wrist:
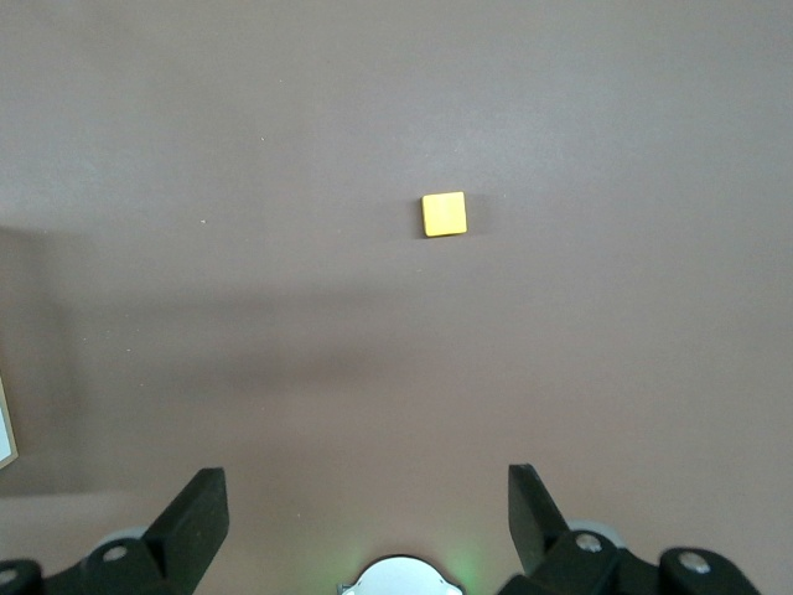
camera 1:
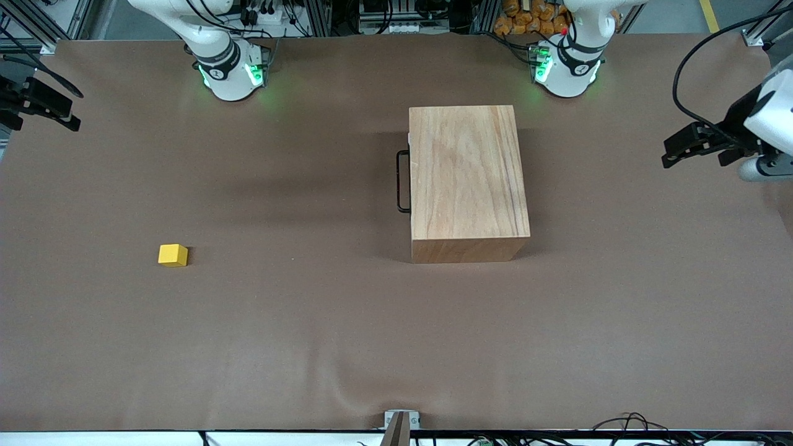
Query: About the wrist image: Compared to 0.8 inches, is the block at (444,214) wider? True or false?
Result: true
